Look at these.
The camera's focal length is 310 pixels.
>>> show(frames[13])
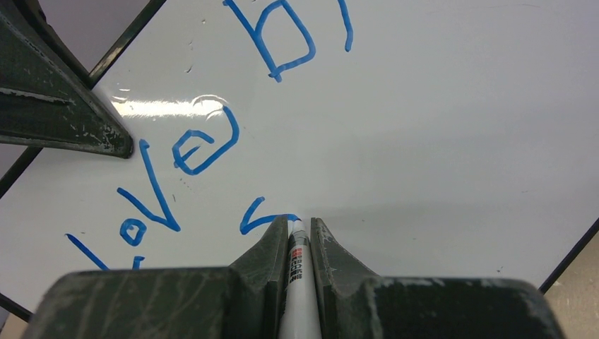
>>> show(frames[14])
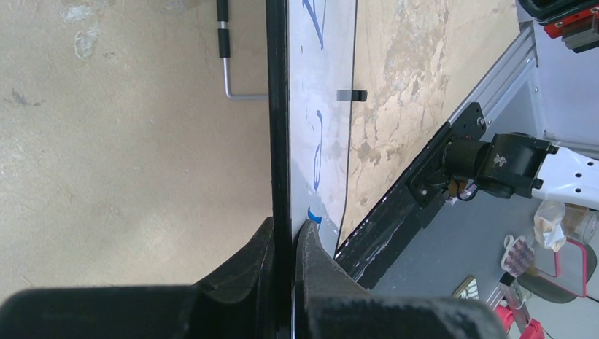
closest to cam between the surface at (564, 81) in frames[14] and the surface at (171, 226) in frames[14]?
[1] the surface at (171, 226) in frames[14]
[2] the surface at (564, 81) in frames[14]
[1] the surface at (171, 226) in frames[14]
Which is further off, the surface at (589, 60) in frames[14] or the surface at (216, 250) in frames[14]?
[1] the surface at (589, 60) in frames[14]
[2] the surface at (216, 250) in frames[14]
[1] the surface at (589, 60) in frames[14]
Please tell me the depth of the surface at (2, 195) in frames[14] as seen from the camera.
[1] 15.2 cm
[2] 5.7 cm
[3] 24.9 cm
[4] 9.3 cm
[3] 24.9 cm
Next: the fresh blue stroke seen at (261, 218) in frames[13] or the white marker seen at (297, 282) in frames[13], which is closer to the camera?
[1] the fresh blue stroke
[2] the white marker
[2] the white marker
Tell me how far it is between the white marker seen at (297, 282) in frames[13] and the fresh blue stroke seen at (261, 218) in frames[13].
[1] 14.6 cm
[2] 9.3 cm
[2] 9.3 cm
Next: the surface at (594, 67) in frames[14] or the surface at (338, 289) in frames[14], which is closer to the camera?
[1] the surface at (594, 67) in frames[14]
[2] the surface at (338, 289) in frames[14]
[2] the surface at (338, 289) in frames[14]
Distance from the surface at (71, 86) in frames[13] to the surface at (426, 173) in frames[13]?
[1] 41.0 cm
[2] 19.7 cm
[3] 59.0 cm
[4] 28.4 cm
[2] 19.7 cm
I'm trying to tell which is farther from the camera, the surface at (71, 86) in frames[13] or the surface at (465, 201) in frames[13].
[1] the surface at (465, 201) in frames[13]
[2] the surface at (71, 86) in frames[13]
[1] the surface at (465, 201) in frames[13]
